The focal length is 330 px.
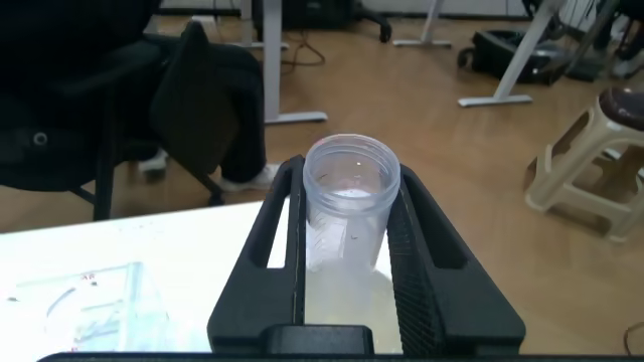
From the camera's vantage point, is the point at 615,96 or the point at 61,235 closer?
the point at 61,235

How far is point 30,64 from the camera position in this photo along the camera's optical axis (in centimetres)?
50.5

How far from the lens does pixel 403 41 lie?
262.9 centimetres

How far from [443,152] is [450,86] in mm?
767

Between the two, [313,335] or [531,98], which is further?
[531,98]

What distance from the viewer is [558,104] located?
7.147 feet

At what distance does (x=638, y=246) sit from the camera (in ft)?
4.322

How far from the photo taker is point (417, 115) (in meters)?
1.861

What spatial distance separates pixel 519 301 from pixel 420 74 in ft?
5.399

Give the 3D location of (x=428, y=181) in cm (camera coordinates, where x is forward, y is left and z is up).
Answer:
(145.9, -48.6, 1.4)

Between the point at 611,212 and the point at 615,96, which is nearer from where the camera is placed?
the point at 615,96

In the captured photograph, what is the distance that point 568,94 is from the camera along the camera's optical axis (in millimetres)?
2319

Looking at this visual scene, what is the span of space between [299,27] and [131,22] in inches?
89.09

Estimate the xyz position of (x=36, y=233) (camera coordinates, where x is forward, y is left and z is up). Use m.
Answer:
(0.260, 0.228, -0.040)

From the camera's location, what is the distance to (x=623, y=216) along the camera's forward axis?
4.118 ft

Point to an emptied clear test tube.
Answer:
[350, 205]

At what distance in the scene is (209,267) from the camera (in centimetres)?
25.5

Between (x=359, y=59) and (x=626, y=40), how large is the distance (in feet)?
7.740
